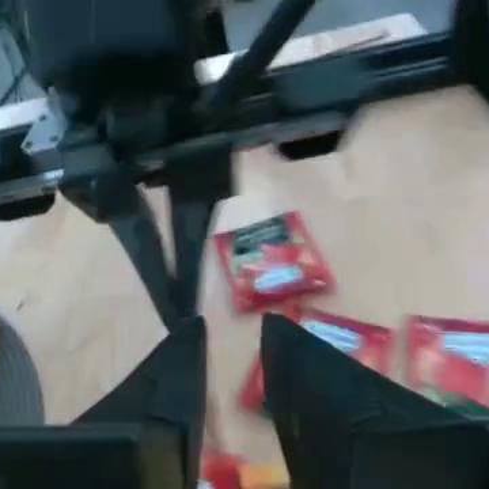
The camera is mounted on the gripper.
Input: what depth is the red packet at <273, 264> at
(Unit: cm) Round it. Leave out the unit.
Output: 30
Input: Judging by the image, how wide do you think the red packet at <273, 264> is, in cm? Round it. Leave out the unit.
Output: 6
